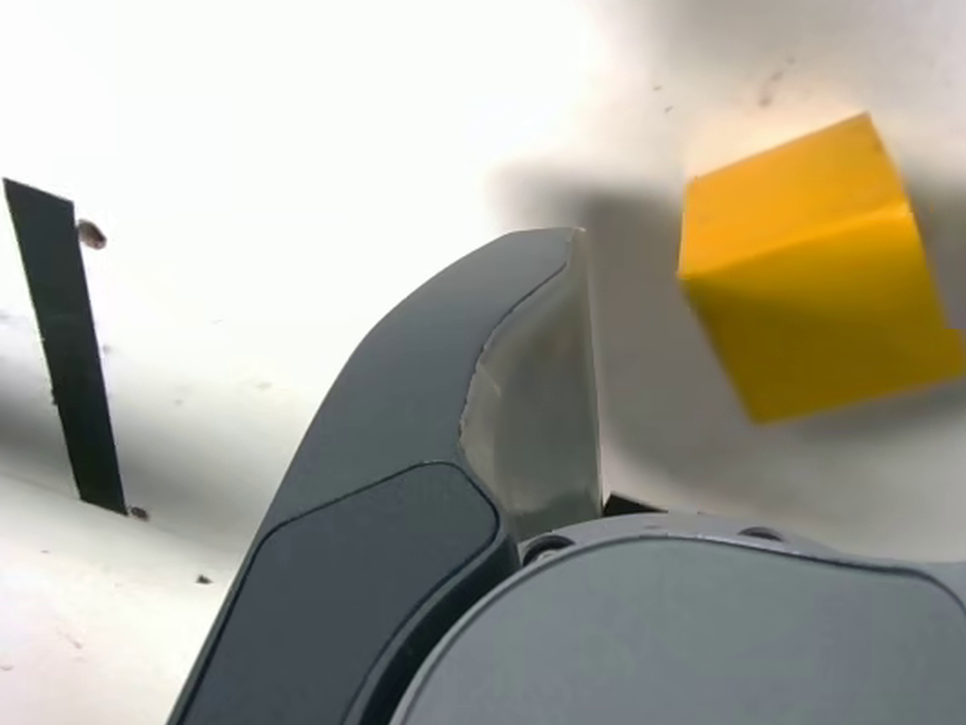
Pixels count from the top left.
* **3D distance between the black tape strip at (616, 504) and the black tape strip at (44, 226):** 18.8 cm
